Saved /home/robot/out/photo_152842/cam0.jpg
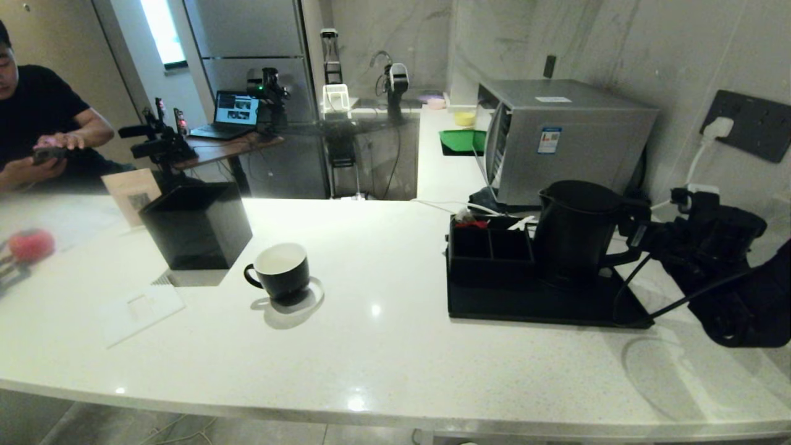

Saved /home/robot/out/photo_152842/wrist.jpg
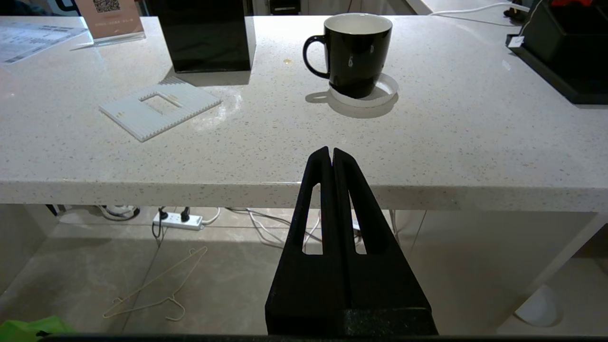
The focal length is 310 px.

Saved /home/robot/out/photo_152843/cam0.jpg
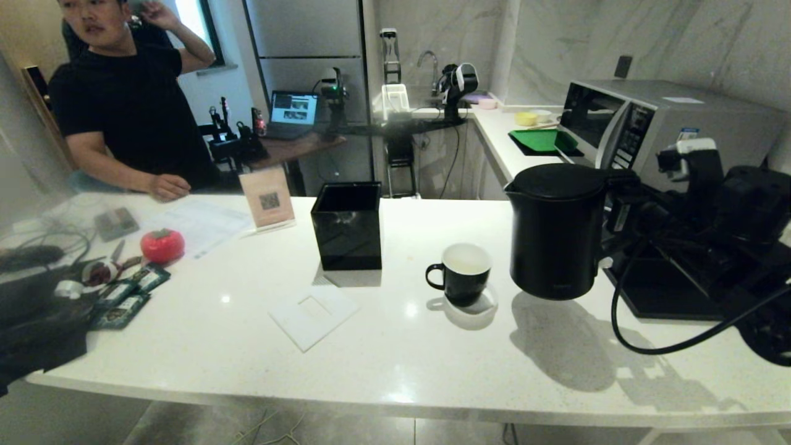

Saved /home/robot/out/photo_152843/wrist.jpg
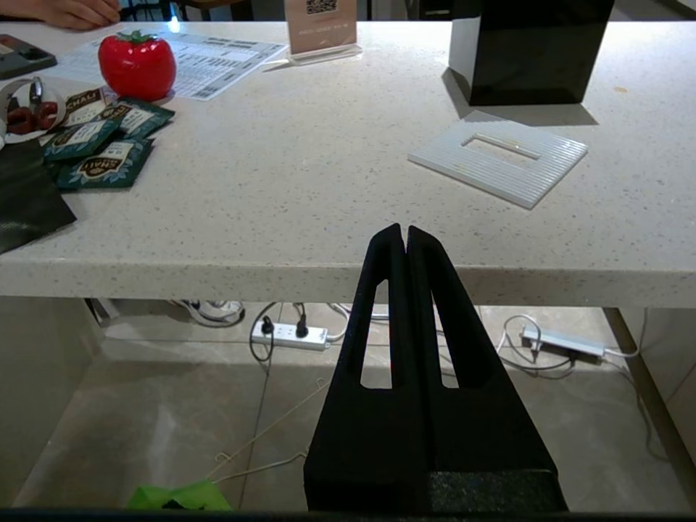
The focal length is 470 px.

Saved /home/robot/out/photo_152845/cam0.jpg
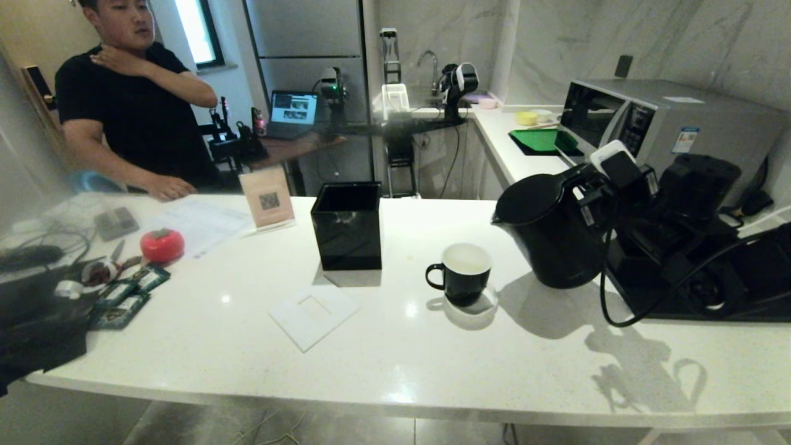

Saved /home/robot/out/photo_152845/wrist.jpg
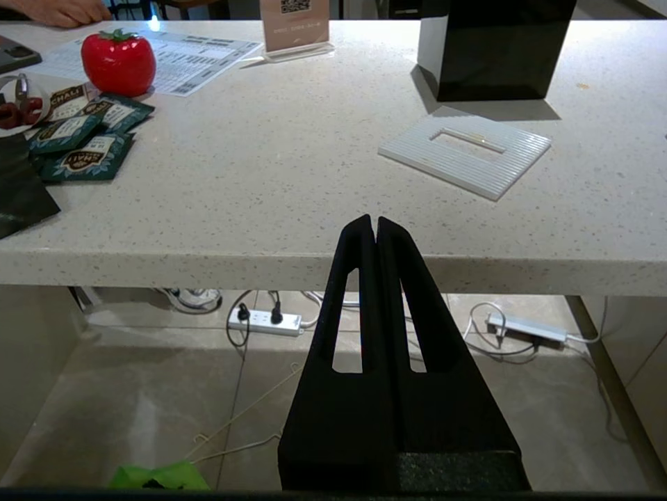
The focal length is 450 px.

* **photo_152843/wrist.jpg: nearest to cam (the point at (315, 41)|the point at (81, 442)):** point at (315, 41)
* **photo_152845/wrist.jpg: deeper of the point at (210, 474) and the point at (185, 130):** point at (210, 474)
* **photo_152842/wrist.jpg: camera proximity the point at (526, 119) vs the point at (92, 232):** point at (526, 119)
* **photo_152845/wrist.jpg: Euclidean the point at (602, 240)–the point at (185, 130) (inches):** 17.1
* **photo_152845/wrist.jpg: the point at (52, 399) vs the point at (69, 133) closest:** point at (69, 133)
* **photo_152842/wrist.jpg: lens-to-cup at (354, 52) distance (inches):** 16.2
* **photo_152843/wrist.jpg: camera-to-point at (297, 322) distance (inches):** 51.4
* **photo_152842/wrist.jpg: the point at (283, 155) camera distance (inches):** 15.0
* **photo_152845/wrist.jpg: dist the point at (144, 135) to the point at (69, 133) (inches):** 2.9
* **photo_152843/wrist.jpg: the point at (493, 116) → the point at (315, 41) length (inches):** 11.3
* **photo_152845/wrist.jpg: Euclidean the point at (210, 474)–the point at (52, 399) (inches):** 18.8
